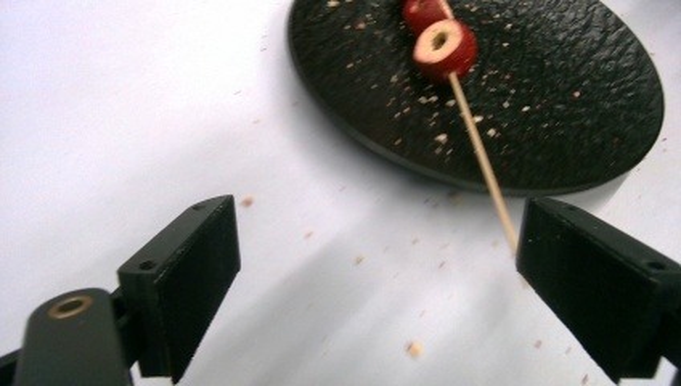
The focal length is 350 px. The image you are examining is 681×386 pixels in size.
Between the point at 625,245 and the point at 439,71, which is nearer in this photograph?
the point at 625,245

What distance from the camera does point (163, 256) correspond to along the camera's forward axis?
0.222ft

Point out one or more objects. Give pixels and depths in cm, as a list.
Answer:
- skewer (484, 161): 15.5 cm

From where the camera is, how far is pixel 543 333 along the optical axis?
0.14 metres

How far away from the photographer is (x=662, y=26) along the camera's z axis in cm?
25.7

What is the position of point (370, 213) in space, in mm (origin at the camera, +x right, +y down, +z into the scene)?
(13, 9, 160)

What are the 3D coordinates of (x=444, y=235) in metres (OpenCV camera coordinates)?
(0.047, 0.019, 0.157)

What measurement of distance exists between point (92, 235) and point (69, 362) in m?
0.12

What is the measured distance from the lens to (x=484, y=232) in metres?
0.16

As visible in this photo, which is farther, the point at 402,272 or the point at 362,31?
the point at 362,31

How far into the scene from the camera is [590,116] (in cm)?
18.4

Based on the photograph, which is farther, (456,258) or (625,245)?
(456,258)

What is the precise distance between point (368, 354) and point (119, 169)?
0.14 m

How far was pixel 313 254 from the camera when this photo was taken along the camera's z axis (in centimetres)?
14.8

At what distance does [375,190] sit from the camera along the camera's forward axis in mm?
167

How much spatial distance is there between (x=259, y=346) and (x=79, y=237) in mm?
89

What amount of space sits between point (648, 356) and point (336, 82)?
154 millimetres

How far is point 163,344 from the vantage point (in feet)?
0.21
